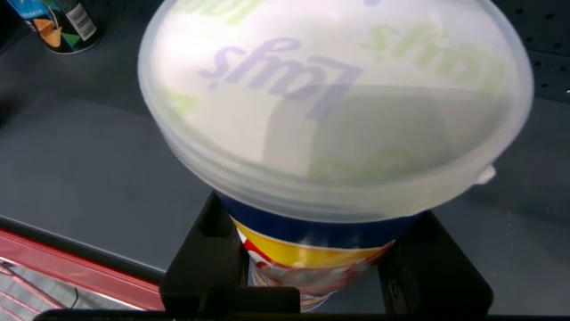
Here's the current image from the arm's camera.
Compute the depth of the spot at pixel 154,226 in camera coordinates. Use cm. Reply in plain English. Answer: The camera sees the spot at pixel 154,226 at a depth of 23.7 centimetres.
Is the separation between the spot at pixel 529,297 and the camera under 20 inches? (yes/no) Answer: yes
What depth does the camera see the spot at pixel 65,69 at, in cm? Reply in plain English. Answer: Seen from the camera, the spot at pixel 65,69 lies at a depth of 33.2 centimetres.
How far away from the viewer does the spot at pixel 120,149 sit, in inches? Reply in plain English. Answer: Measured from the camera, the spot at pixel 120,149 is 10.8 inches away.
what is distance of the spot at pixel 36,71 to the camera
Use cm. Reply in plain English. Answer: Seen from the camera, the spot at pixel 36,71 lies at a depth of 32.9 centimetres.
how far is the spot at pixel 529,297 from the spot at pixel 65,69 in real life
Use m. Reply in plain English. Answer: The straight-line distance between the spot at pixel 65,69 and the spot at pixel 529,297 is 0.490 metres.
